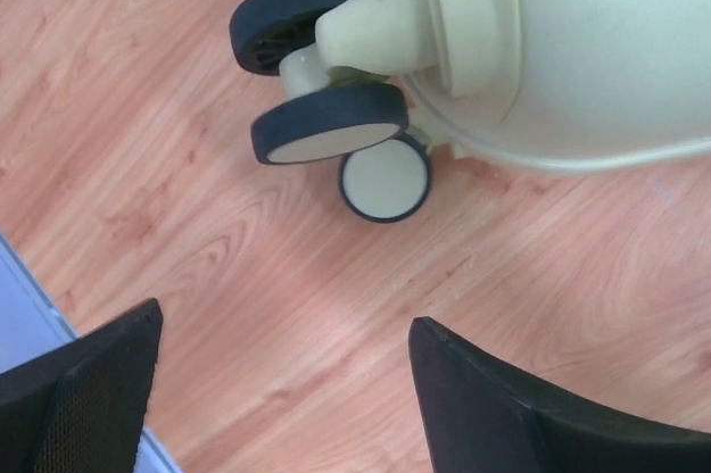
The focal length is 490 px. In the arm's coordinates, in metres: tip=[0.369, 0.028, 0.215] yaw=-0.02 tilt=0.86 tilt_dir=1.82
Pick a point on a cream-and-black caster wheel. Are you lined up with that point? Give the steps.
Cream-and-black caster wheel: at (387, 171)
Where the gripper would land if it went straight down: (379, 270)
Error right in the picture ≈ 0.008 m
Error up in the picture ≈ 0.064 m
Picture right, in the arm's axes = (cos(yaw), sin(yaw)) = (cos(-0.02), sin(-0.02)) = (1.000, -0.020)
Picture up, in the arm's axes = (-sin(yaw), cos(yaw)) = (0.020, 1.000)
Move = error right × picture right + error up × picture up = 0.008 × (1.000, -0.020) + 0.064 × (0.020, 1.000) = (0.009, 0.064) m
Target = tip + move = (0.369, 0.028) + (0.009, 0.064) = (0.378, 0.092) m
Length of the move = √(0.009² + 0.064²) = 0.065 m
Lined up (within 0.02 m)? 0.065 ≥ 0.02, so no
